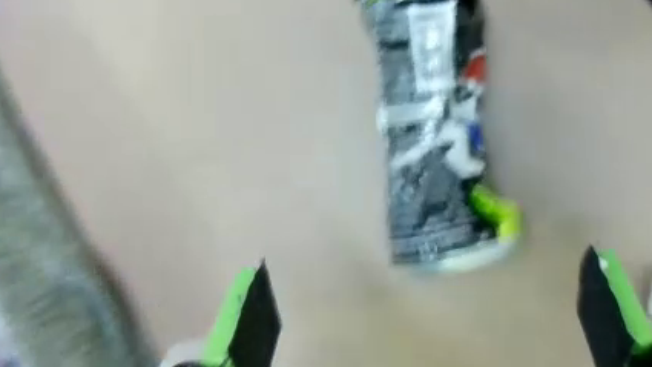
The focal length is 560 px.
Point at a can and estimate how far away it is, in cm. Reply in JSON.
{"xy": [428, 115], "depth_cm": 20.1}
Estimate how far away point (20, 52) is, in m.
0.266
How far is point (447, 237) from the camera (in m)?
0.191
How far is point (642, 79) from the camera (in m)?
0.239
